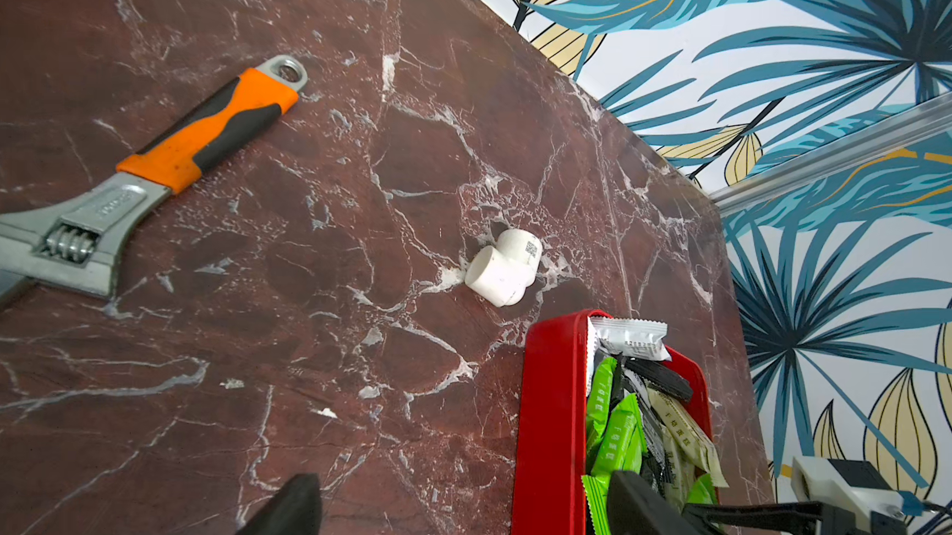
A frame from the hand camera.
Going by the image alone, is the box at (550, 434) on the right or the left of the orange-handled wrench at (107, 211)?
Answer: right
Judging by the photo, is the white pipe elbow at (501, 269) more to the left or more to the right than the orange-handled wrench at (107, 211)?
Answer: right
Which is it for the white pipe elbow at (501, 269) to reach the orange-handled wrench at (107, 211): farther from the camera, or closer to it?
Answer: closer
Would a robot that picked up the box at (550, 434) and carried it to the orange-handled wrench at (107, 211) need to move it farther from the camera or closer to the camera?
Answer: closer
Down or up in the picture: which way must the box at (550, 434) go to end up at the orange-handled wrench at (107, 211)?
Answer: up
